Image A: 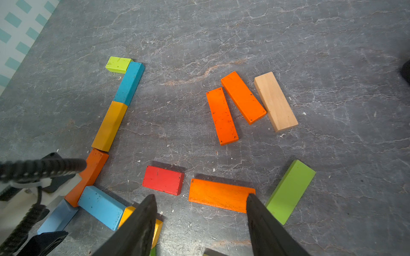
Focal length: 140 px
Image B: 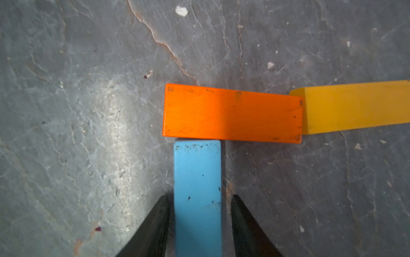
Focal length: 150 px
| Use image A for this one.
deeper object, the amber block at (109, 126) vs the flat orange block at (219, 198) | The amber block |
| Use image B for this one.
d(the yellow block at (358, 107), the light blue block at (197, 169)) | 4.7in |
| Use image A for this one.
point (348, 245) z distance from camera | 6.5in |
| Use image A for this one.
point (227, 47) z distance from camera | 11.4in |
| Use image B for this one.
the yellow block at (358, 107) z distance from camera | 4.2in |
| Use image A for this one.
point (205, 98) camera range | 10.4in |
